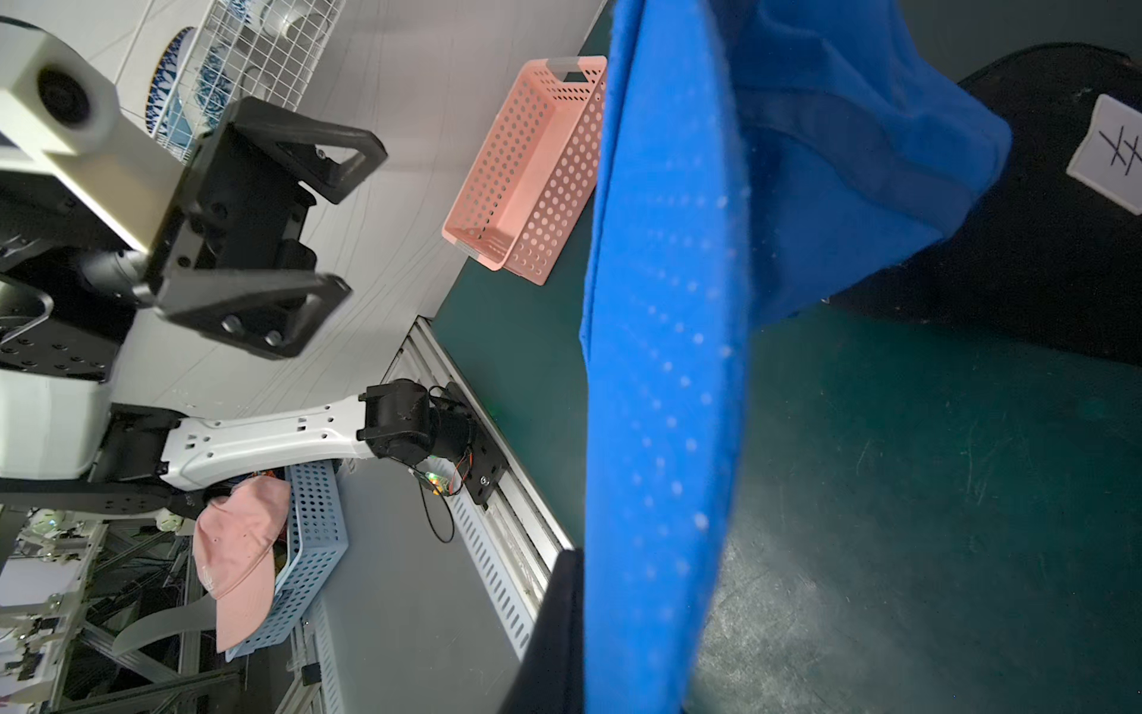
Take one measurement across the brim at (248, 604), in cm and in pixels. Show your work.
Physical size ~ 7.0 cm
Endpoints: (233, 589), (263, 619)
Size in pixels = sqrt((263 - 233)**2 + (619 - 589)**2) = 42 px
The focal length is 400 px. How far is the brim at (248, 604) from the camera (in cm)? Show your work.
Depth = focal length * physical size / size in pixels = 400 * 7.0 / 42 = 66.7 cm
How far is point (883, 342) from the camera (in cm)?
32.3
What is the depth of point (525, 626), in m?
0.443
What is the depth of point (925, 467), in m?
0.285
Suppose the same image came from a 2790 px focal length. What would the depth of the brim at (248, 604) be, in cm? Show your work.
Depth = focal length * physical size / size in pixels = 2790 * 7.0 / 42 = 465.0 cm
